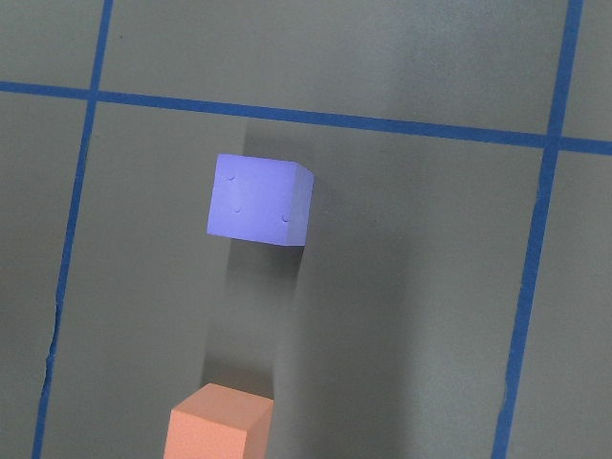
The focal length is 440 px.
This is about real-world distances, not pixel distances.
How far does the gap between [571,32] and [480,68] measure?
0.224ft

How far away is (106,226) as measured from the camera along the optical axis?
1.358 feet

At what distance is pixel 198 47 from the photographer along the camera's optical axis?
0.397 meters

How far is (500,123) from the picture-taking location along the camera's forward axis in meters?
0.337

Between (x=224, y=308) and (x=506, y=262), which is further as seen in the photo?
(x=224, y=308)

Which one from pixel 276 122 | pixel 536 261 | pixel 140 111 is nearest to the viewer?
pixel 536 261

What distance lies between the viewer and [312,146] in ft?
1.216

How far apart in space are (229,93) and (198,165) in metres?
0.070

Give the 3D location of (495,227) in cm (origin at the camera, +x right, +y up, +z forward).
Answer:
(14.4, 0.1, 33.6)

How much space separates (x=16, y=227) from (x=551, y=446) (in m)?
0.508

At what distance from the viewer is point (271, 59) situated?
0.381 metres

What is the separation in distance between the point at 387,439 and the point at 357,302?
11.0cm

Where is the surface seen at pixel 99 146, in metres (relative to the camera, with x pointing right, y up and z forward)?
(-0.196, 0.077, 0.418)

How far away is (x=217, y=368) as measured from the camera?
15.12 inches

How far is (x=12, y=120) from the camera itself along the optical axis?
0.442 metres

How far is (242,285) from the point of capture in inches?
15.01

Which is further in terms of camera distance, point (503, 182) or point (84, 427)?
point (84, 427)

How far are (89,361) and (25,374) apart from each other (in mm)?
75

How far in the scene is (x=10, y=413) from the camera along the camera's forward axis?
43.3 centimetres

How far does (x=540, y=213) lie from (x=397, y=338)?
5.68 inches

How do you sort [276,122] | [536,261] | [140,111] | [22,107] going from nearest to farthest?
[536,261] < [276,122] < [140,111] < [22,107]

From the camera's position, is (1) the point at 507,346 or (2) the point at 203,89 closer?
(1) the point at 507,346

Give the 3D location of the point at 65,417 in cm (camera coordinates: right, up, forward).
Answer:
(-22.9, -18.1, 41.8)
